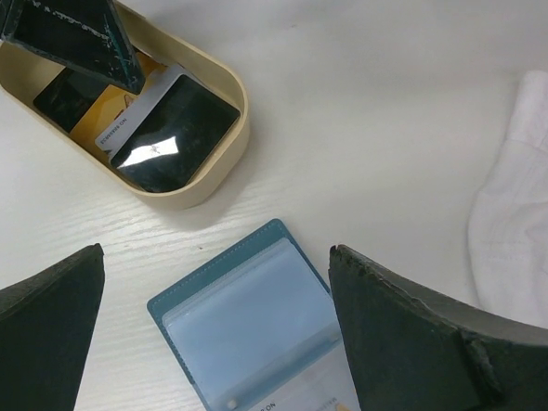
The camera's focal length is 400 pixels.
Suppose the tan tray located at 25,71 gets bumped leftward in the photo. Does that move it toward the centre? no
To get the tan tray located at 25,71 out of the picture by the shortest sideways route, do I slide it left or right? left
